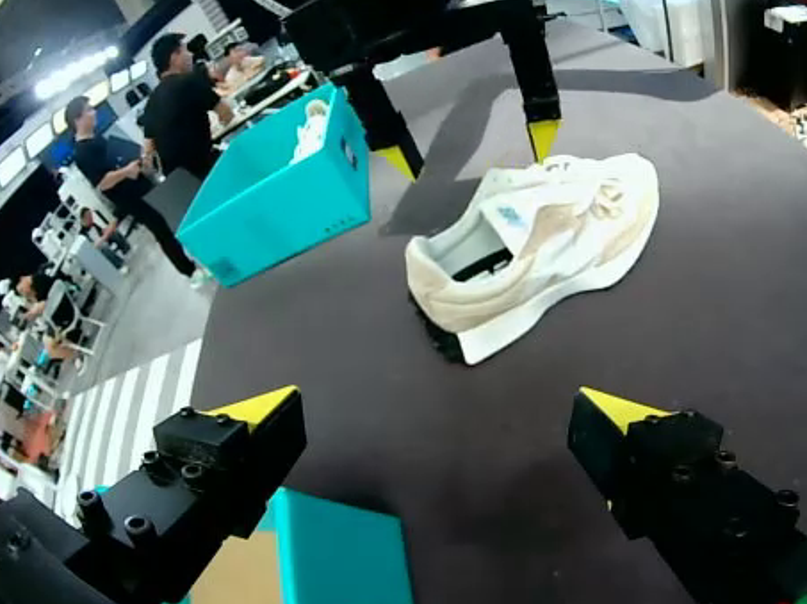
[request] Would you say the sneaker is wider than 2.7 inches?
[reply] yes
[request] What is the distance between the camera and the sneaker? Reply in plain English.
[reply] The sneaker has a depth from the camera of 11.7 inches.
